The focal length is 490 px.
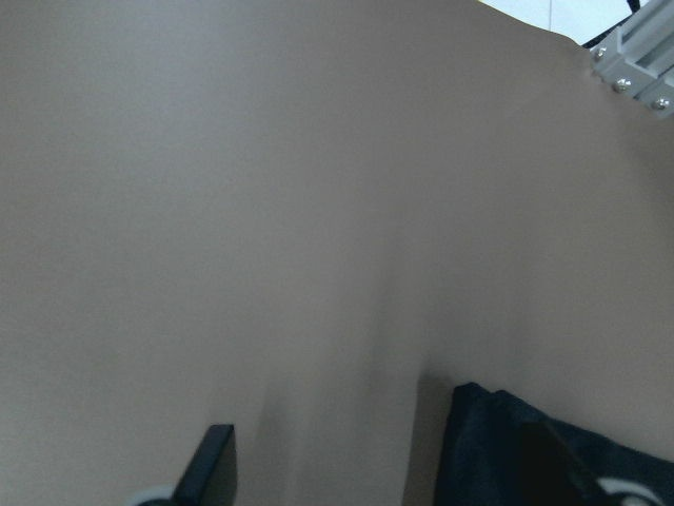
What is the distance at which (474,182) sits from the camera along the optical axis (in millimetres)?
264

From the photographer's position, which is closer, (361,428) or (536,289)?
(361,428)

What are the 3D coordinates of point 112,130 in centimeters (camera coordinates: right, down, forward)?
(-9.7, -5.4, 21.1)

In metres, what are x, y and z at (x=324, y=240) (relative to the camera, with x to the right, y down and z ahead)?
(-0.006, -0.007, 0.221)

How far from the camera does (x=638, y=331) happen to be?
0.259 meters

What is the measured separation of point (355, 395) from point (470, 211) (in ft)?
0.381

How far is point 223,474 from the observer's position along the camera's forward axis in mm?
123

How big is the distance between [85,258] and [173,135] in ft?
0.225

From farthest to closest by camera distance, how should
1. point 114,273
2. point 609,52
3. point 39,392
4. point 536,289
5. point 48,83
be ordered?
point 609,52, point 536,289, point 48,83, point 114,273, point 39,392

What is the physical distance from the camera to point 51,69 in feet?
0.703

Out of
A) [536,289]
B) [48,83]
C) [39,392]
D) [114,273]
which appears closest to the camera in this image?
[39,392]

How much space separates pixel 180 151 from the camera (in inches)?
8.55

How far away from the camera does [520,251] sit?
0.835 ft

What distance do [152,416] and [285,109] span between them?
0.154 meters

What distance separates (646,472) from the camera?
0.727 ft

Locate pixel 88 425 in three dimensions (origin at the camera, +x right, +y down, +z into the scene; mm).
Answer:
(-82, 56, 162)

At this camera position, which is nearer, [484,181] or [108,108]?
[108,108]

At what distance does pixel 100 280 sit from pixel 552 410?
20.0cm

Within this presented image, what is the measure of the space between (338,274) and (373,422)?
63 millimetres

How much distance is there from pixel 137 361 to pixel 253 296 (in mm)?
49

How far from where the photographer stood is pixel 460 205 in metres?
0.254

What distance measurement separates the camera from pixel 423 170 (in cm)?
25.6

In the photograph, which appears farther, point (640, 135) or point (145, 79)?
point (640, 135)
